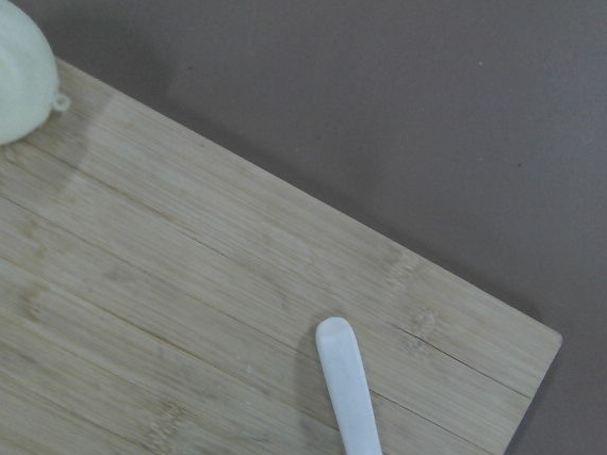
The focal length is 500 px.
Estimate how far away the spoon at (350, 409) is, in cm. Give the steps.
Real size ≈ 1.6 cm
Endpoints: (335, 413), (371, 404)
Size in pixels = √((371 − 335)² + (413 − 404)²) = 37 px
Depth = focal length × real size ÷ size in pixels = 500 × 1.6 ÷ 37 = 21.6 cm
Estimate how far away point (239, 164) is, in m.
0.22
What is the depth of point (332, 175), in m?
0.23
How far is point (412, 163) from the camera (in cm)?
23.9
